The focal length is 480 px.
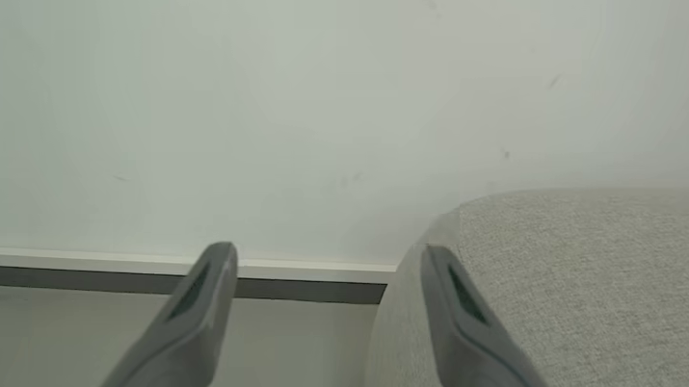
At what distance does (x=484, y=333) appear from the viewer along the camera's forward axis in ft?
0.271

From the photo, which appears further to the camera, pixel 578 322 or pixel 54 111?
pixel 54 111

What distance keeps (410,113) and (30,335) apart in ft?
1.879

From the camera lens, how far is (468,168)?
0.593 m

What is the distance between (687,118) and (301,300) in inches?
21.67

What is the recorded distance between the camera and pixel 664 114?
0.557 m

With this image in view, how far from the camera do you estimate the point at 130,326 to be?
2.068 feet

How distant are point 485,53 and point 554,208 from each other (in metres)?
0.266

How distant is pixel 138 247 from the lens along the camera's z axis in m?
0.653

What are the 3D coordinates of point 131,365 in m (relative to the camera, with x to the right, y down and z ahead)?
(-0.035, 0.029, 0.075)

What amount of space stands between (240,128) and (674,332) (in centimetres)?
47.0

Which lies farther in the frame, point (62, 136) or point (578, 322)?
point (62, 136)

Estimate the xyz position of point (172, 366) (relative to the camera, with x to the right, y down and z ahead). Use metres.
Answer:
(-0.030, 0.030, 0.080)

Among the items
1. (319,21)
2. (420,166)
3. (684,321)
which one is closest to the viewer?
(684,321)

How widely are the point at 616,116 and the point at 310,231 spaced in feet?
1.311

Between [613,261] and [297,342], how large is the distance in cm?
46.6

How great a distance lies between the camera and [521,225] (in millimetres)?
298

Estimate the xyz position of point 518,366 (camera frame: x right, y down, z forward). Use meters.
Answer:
(0.029, 0.028, 0.076)

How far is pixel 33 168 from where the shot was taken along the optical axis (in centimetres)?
58.7

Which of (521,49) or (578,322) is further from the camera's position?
(521,49)

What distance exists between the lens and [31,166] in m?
0.586

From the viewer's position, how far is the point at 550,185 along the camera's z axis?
604 millimetres

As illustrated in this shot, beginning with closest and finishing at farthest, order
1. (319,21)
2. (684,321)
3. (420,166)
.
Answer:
(684,321) → (319,21) → (420,166)
